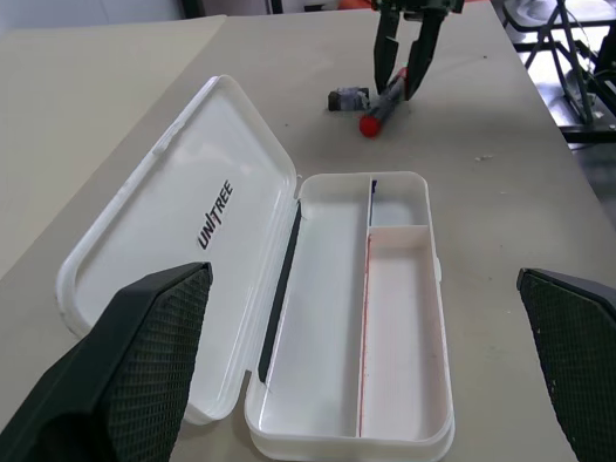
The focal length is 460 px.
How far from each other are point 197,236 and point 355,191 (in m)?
0.14

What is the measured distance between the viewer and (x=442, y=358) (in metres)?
0.21

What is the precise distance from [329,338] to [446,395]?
0.07 m

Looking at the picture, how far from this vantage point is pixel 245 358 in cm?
20.6

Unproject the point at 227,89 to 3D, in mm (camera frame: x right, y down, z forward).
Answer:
(-45, -80, 268)

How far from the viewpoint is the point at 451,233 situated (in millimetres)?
282

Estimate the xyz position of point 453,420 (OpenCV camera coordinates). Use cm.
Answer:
(6.0, 7.8, 18.4)

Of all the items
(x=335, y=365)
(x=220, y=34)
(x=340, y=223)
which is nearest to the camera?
(x=335, y=365)

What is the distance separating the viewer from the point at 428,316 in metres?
0.23

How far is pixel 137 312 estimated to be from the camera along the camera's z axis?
7.2 cm

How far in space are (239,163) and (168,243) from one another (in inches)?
3.23

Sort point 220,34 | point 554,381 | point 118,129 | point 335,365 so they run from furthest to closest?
point 220,34 → point 118,129 → point 335,365 → point 554,381

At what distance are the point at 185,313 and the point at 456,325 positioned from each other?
17.4cm

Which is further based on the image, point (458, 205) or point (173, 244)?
point (458, 205)

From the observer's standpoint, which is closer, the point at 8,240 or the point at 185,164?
the point at 185,164

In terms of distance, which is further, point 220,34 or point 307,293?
point 220,34

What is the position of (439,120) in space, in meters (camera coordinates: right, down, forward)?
(0.115, -0.096, 0.401)

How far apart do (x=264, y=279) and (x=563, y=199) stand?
20.3 cm

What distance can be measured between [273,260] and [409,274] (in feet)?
0.25

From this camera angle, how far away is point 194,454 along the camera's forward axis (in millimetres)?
201

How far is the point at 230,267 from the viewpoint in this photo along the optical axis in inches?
8.55

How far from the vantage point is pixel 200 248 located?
0.20 metres

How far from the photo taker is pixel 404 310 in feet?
0.79
